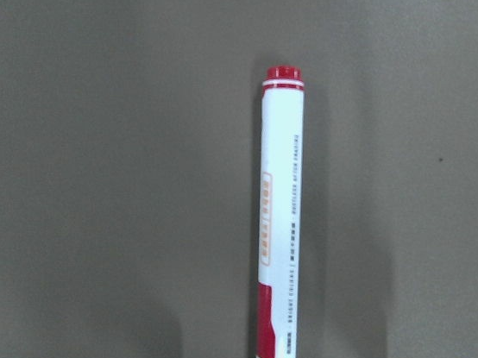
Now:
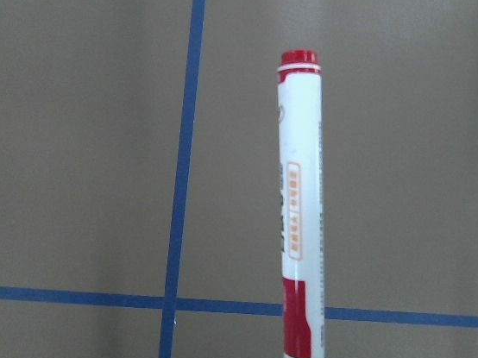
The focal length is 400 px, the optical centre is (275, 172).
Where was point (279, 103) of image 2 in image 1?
moved
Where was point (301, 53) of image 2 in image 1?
moved
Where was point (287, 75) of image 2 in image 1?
moved
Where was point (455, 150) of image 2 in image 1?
[162, 44]
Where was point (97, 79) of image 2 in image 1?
out of view
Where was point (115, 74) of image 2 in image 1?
out of view
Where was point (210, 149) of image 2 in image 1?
out of view
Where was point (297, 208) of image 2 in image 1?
moved
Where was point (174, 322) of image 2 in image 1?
out of view
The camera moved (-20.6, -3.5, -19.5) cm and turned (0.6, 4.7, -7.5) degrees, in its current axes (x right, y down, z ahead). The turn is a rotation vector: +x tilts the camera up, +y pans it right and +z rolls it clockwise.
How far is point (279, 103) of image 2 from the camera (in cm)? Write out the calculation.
In image 1: it moved, so can't triangulate
Estimated depth ≈ 13.0 cm
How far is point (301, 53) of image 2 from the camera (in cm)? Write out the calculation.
In image 1: it moved, so can't triangulate
Estimated depth ≈ 12.4 cm
